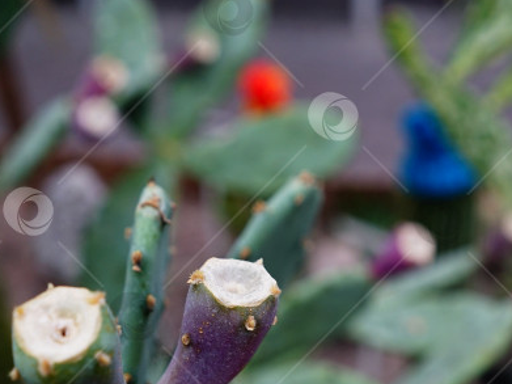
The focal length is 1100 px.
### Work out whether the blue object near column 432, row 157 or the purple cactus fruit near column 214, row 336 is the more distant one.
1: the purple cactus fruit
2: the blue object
2: the blue object

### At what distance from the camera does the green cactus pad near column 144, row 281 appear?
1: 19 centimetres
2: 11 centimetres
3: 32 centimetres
3: 32 centimetres

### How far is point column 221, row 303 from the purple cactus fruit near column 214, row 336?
1 centimetre

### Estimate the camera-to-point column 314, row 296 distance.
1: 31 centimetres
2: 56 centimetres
2: 56 centimetres

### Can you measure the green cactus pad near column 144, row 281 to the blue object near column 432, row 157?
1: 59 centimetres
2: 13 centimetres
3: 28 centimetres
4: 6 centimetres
1: 59 centimetres

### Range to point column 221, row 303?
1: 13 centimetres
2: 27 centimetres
2: 27 centimetres

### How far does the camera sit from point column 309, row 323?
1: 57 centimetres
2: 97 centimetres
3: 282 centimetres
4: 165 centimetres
1: 57 centimetres

